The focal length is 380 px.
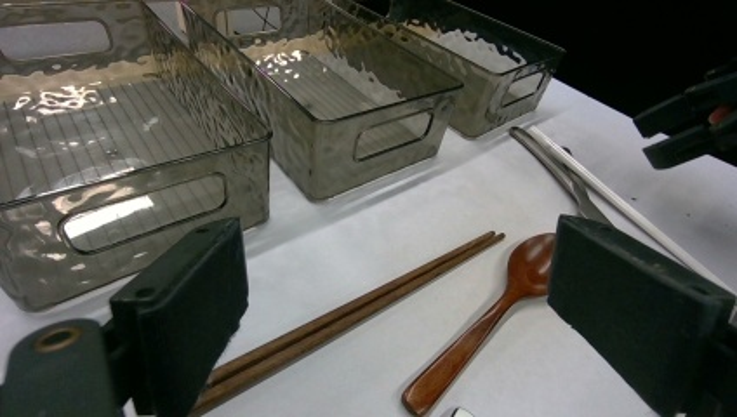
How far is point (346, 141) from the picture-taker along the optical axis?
0.27m

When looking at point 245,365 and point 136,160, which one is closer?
point 245,365

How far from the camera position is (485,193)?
34.8cm

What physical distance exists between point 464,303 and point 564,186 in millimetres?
193

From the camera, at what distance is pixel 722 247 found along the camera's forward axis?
1.140 ft

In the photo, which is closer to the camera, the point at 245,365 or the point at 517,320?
the point at 245,365

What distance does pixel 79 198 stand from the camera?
18.0cm

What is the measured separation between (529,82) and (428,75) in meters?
0.14

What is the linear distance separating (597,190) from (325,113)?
0.950 ft

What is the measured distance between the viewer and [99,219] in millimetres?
256

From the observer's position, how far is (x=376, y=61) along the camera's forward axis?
409 mm

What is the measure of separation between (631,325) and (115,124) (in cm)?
39.2

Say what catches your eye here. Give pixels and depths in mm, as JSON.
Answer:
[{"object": "brown chopsticks", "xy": [348, 317], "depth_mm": 235}, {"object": "wooden spoon", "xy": [485, 320], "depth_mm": 243}]

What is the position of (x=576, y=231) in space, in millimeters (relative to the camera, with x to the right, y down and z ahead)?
(46, 5, 83)

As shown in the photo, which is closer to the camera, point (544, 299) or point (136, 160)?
point (544, 299)

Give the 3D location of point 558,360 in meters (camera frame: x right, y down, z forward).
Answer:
(0.121, 0.096, 0.238)

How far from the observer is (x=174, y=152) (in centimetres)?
31.8

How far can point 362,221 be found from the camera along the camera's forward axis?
298 millimetres
